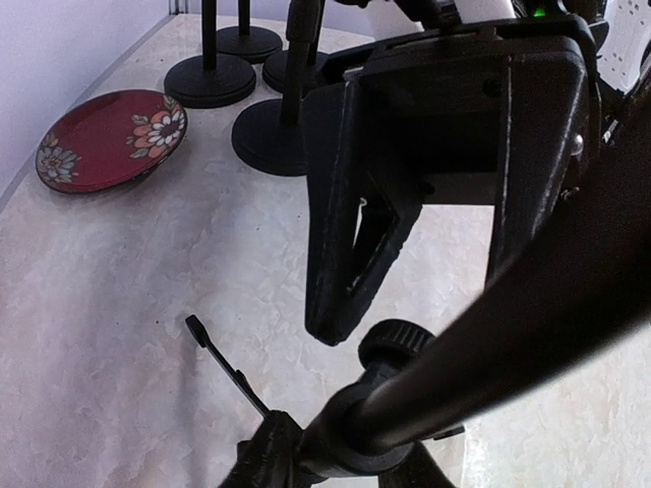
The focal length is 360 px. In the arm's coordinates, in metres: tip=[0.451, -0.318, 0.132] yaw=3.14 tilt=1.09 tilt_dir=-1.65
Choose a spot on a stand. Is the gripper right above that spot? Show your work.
Stand: at (214, 80)
Where the gripper would land: (302, 447)
Error right in the image ≈ -0.112 m
Error up in the image ≈ 0.357 m
Image right, in the arm's axes = (cos(yaw), sin(yaw)) = (cos(3.14), sin(3.14)) = (-1.000, 0.002)
Image up, in the arm's axes = (-sin(yaw), cos(yaw)) = (-0.002, -1.000)
Move = error right × image right + error up × image up = -0.112 × (-1.000, 0.002) + 0.357 × (-0.002, -1.000) = (0.111, -0.357) m
New position = tip + move = (0.451, -0.318) + (0.111, -0.357) = (0.562, -0.675) m
Distance to move = √(0.111² + (-0.357)²) = 0.374 m
Lined up (within 0.02 m)? 0.374 ≥ 0.02, so no
